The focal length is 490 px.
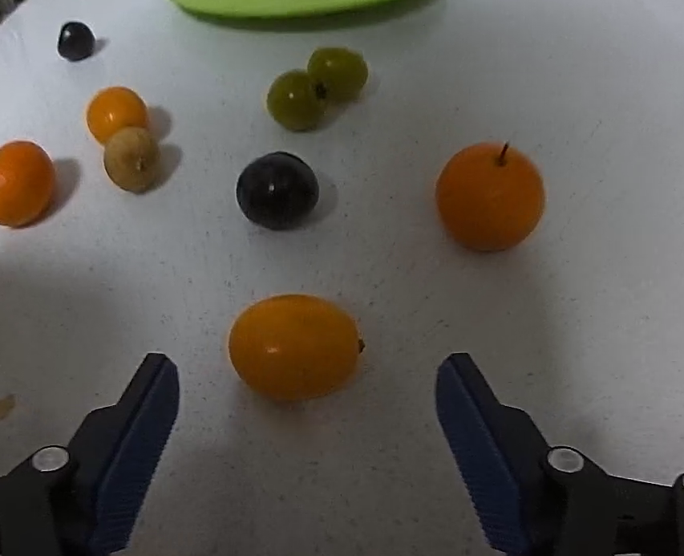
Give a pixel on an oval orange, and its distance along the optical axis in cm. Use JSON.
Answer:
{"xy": [293, 346], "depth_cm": 13.3}

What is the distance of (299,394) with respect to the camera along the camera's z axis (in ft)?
0.452

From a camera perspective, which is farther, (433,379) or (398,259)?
(398,259)

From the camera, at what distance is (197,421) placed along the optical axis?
149 millimetres

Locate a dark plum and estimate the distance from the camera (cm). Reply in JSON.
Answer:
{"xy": [276, 188], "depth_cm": 17.3}

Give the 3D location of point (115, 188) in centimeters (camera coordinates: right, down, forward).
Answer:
(-10.4, -4.0, 20.8)

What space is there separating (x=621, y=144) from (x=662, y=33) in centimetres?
17.2

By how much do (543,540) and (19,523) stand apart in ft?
0.256

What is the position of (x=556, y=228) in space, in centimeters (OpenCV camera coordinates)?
(8.7, -1.8, 18.7)

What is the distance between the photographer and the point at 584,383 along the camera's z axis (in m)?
0.150

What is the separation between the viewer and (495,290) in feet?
0.564

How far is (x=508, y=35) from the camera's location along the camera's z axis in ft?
0.891

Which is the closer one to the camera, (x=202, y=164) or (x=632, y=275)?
(x=632, y=275)

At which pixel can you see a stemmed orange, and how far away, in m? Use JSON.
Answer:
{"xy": [491, 198], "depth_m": 0.158}

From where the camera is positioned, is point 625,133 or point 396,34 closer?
point 625,133

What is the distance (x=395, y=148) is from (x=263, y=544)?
0.167m

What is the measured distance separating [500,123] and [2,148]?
0.237 m

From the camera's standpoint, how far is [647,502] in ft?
0.222

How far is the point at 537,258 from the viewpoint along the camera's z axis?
0.179m

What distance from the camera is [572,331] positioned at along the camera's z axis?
0.161m
